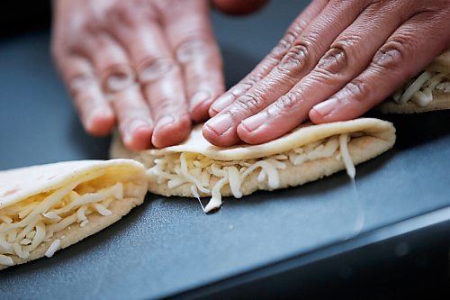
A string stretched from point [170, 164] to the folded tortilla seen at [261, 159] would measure 2.2 inches.
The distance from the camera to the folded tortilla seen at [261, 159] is 19.4 inches.
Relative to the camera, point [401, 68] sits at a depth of 19.1 inches.
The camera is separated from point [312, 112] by 19.0 inches.
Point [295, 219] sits 18.3 inches from the camera.
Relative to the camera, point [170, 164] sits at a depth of 20.4 inches.
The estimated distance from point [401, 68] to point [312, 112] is 2.0 inches.
